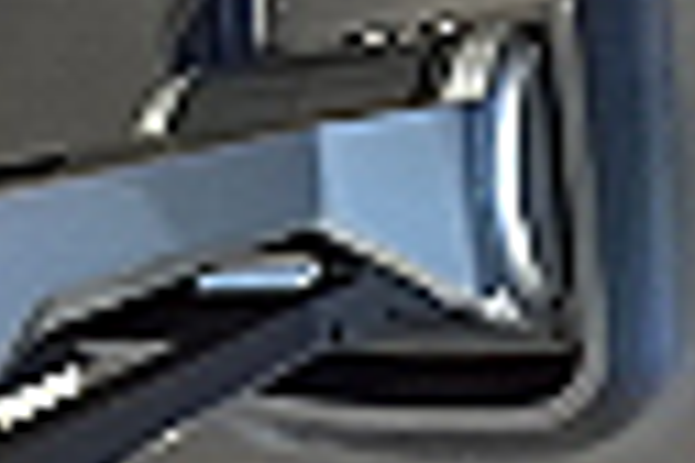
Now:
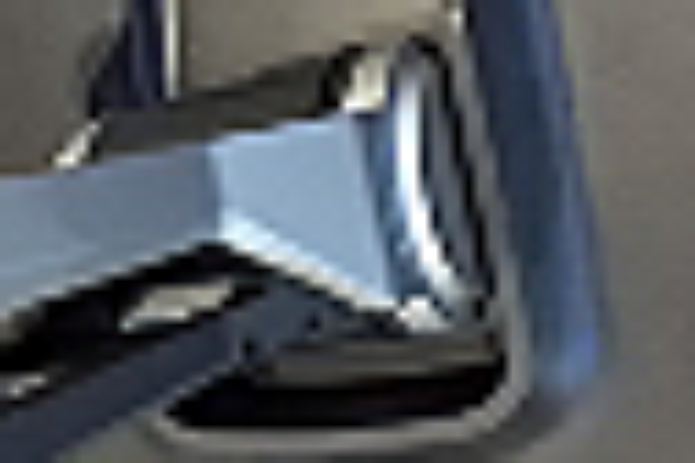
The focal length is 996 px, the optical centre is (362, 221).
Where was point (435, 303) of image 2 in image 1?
[514, 294]
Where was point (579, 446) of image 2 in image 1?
[645, 451]
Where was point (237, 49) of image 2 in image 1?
[326, 9]
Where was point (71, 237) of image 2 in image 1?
[182, 224]
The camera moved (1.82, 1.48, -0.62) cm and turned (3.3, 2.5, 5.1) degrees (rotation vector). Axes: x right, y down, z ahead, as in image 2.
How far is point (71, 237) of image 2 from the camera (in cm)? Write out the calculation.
Same point in image 1: (182, 224)
Lens distortion: small
With the camera's turn undone = (182, 224) rotated by (-3.3, -2.5, -5.1) degrees = (140, 300)
Shift in x = 140 - 71 = 69 px
Pixels from centre = 140 - 362 = -222 px
Depth = (focal length × move right - pixels from centre × move ahead) / shift = (996 × 1.82 - (-222) × (-0.62)) / 69 = (1812.72 - 137.64) / 69 = 1675.08 / 69 = 24.3 cm
